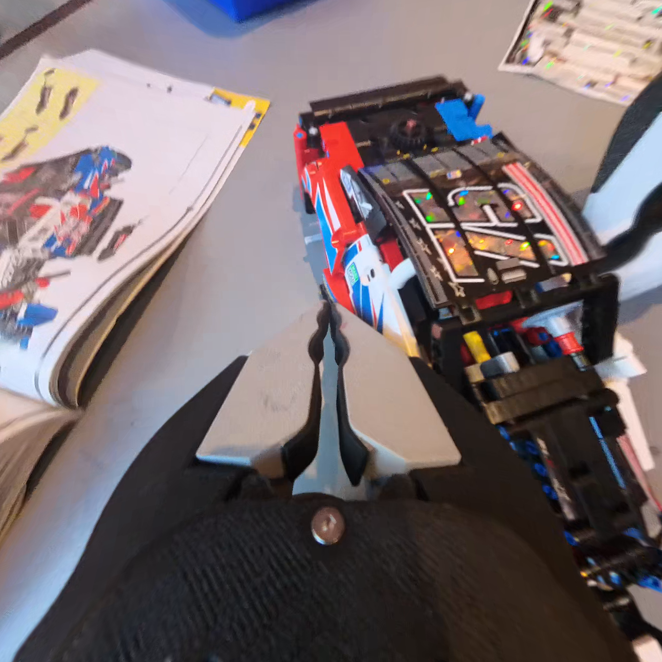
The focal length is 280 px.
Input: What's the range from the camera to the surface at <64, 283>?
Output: 14.6 centimeters
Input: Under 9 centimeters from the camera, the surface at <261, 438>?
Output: yes
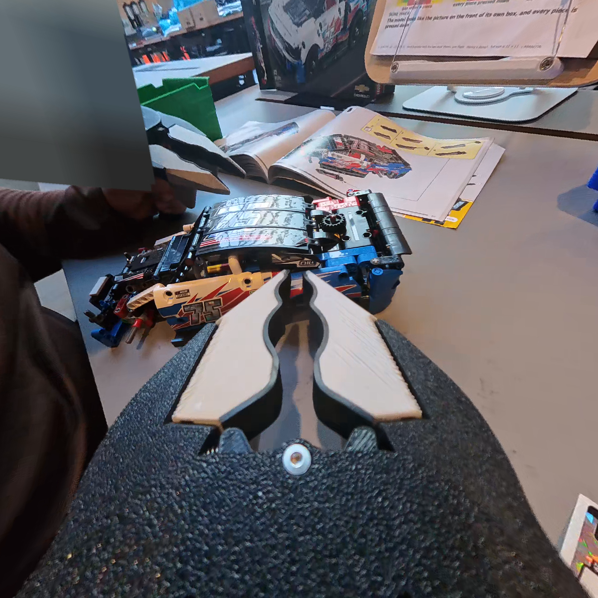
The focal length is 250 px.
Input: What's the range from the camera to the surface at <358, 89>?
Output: 53.8 centimeters
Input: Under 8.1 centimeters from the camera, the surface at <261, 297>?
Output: no
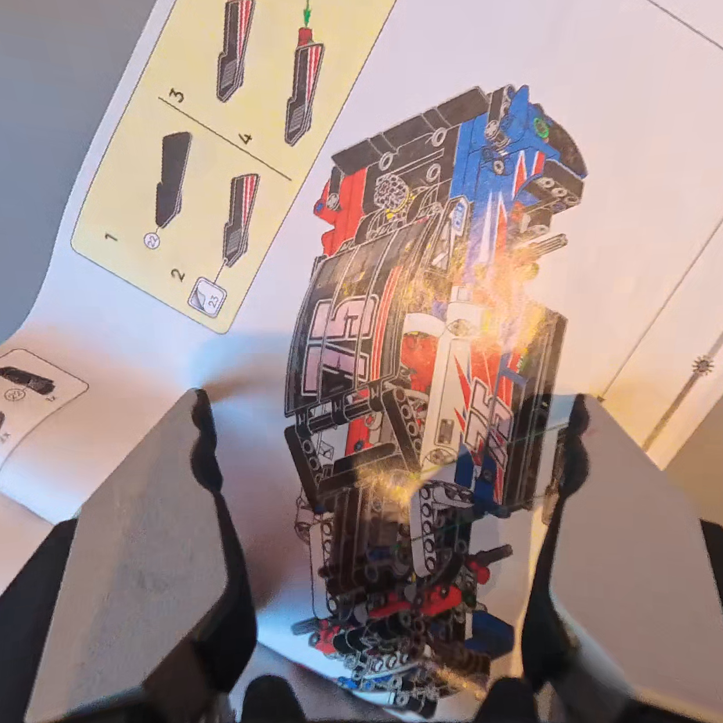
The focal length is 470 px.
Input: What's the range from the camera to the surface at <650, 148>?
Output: 14.1 centimeters
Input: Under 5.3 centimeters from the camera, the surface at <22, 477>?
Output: no
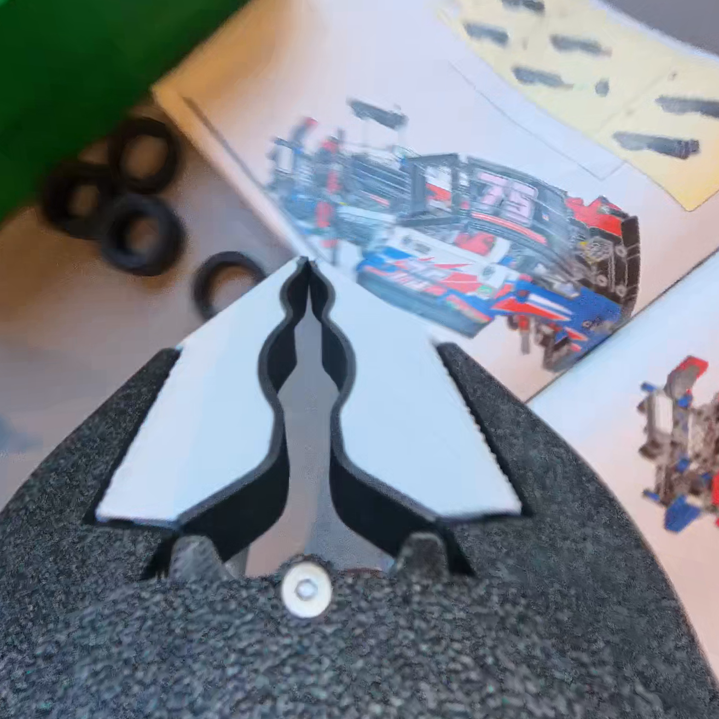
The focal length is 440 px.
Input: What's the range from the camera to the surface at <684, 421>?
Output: 19.5 centimeters
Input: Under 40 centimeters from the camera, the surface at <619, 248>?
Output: yes
